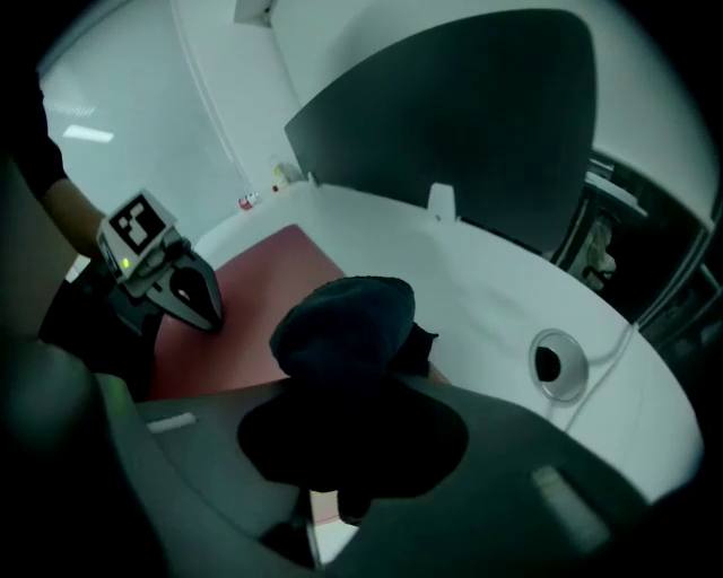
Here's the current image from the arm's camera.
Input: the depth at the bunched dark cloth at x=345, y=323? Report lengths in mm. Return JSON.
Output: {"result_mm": 90}
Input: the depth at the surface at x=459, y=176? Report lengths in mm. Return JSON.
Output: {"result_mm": 168}
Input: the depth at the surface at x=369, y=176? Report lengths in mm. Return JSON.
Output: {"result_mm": 309}
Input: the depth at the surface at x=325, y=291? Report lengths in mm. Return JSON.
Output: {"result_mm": 108}
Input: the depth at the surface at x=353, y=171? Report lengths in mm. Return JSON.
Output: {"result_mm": 340}
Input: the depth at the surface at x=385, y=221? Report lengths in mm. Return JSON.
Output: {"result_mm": 262}
